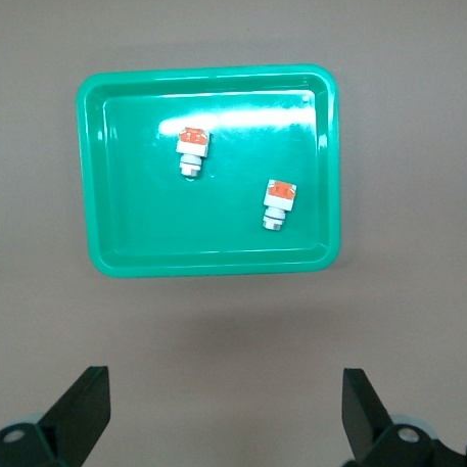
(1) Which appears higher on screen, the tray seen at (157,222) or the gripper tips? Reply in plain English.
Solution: In the picture, the tray seen at (157,222) appears higher than the gripper tips.
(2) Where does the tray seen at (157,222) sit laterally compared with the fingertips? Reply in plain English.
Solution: Lining my fingers up with the tray seen at (157,222) takes a sideways move of 121 mm left.
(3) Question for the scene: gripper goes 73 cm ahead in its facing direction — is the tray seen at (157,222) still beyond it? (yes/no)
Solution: no
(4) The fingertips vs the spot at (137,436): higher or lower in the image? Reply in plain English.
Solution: In the image, the fingertips appear higher than the spot at (137,436).
